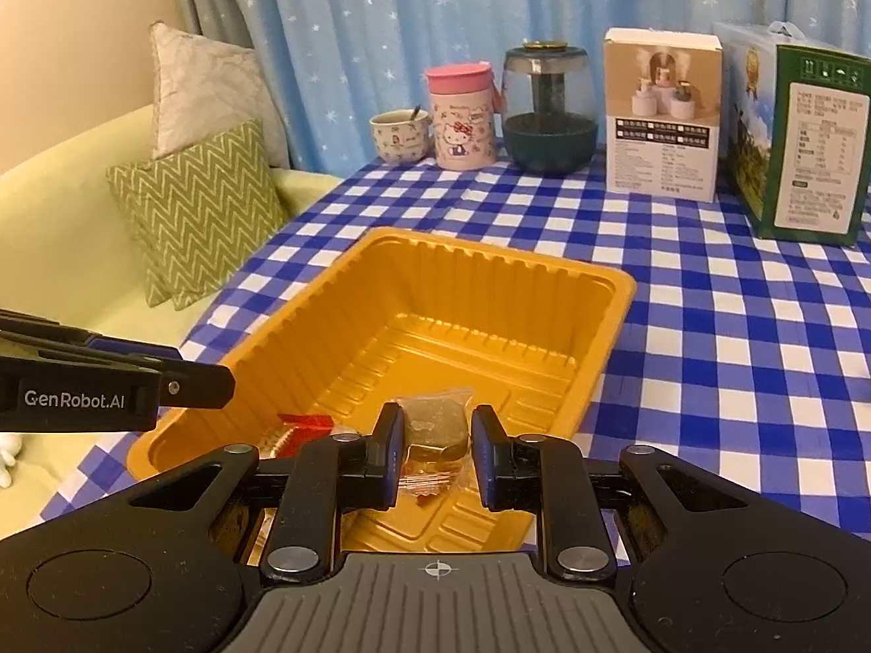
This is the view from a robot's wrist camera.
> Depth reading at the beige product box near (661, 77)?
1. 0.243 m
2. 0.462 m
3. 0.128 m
2. 0.462 m
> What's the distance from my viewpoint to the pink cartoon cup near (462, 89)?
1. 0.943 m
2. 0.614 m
2. 0.614 m
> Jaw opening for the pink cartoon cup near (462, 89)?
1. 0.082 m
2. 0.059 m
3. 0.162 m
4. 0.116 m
1. 0.082 m
